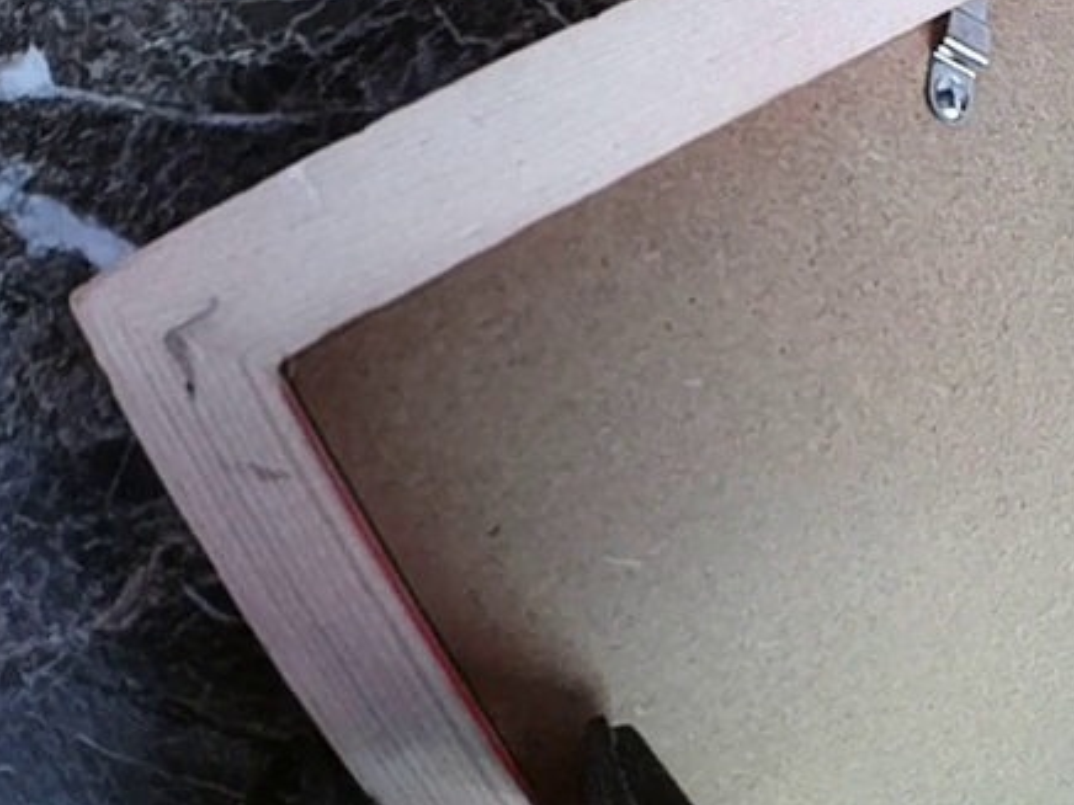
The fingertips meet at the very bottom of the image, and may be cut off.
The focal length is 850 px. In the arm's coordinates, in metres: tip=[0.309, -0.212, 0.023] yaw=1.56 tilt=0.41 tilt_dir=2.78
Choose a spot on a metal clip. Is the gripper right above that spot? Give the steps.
Metal clip: pixel (959, 60)
Going straight down, the gripper lands at: (462, 768)
Gap right in the image ≈ 0.076 m
Gap up in the image ≈ 0.090 m
Image right, in the arm's axes = (cos(yaw), sin(yaw)) = (cos(1.56), sin(1.56)) = (0.011, 1.000)
Image up, in the arm's axes = (-sin(yaw), cos(yaw)) = (-1.000, 0.011)
Move = gap right × image right + gap up × image up = 0.076 × (0.011, 1.000) + 0.090 × (-1.000, 0.011) = (-0.089, 0.077) m
Target = tip + move = (0.309, -0.212) + (-0.089, 0.077) = (0.220, -0.135) m
Distance to move = √((-0.089)² + 0.077²) = 0.118 m
Lined up (within 0.02 m)? 0.118 ≥ 0.02, so no
